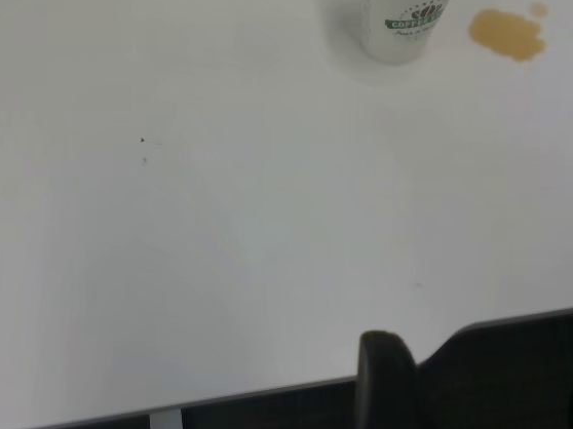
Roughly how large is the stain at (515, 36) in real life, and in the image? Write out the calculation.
Actual span ~ 7.2 cm
Endpoints: (473, 20), (545, 48)
Span in pixels = sqrt((545 - 473)**2 + (48 - 20)**2) = 77 px
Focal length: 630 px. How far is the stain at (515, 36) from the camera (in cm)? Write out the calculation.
Distance = focal length * actual span / span in pixels = 630 * 7.2 / 77 = 58.9 cm
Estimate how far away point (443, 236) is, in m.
0.52
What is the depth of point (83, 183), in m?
0.55
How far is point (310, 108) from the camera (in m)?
0.58
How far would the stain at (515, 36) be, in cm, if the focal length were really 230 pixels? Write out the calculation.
Distance = focal length * actual span / span in pixels = 230 * 7.2 / 77 = 21.5 cm
